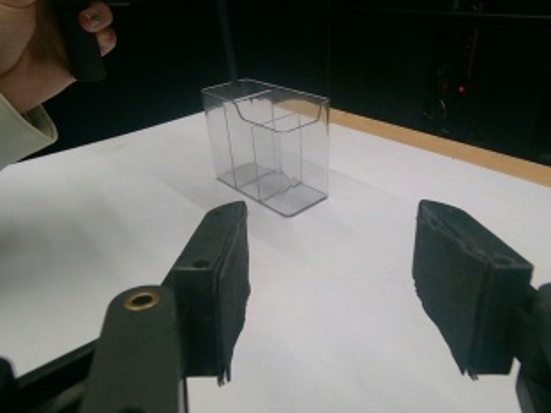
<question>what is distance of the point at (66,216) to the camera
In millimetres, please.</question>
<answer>Roughly 397 millimetres from the viewpoint.</answer>
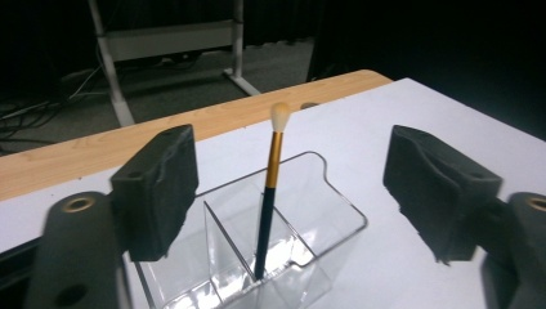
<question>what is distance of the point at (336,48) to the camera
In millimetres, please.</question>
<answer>Roughly 1441 millimetres from the viewpoint.</answer>
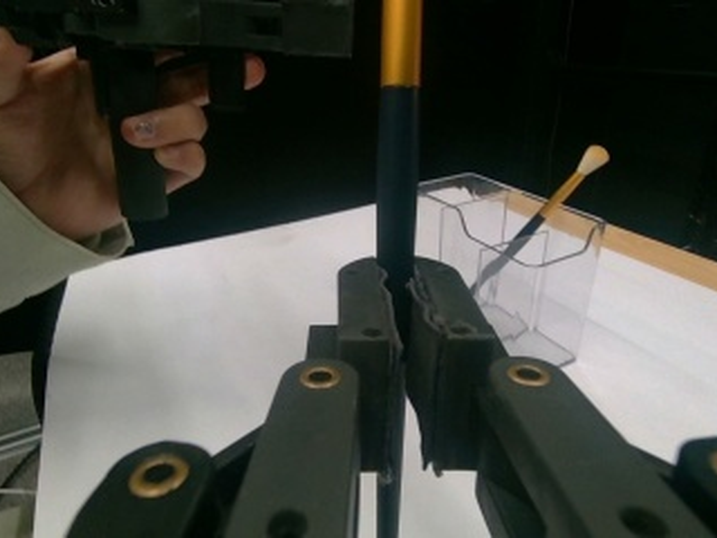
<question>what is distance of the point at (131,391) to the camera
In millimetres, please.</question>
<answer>Roughly 322 millimetres from the viewpoint.</answer>
